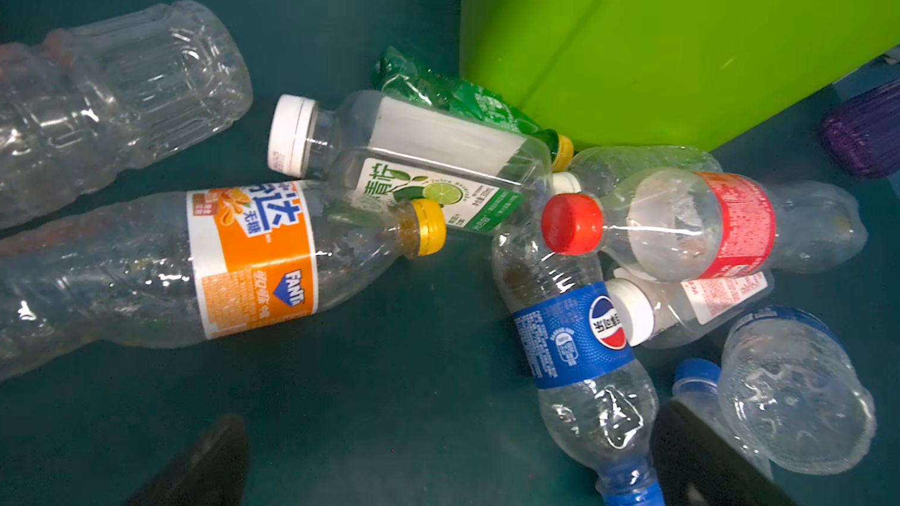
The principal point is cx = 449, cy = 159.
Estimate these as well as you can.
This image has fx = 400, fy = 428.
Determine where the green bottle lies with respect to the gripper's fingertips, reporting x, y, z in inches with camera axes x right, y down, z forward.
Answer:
-0.8, -4.5, 5.6
